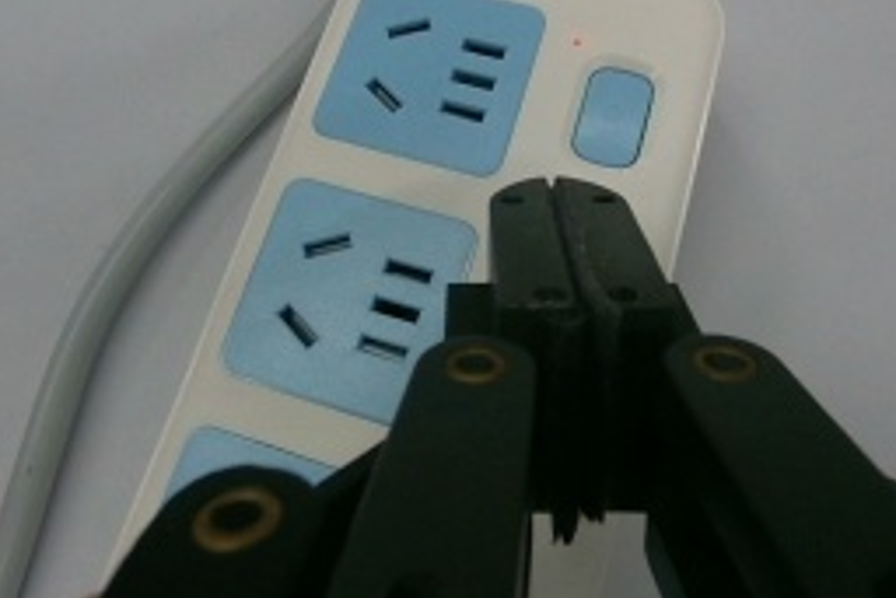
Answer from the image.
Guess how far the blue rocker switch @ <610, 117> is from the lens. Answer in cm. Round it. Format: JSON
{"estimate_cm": 13}
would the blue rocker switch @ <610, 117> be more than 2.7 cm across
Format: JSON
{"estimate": false}
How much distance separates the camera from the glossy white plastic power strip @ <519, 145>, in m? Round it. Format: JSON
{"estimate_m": 0.13}
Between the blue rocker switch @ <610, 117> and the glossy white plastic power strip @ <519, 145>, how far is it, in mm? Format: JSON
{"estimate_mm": 16}
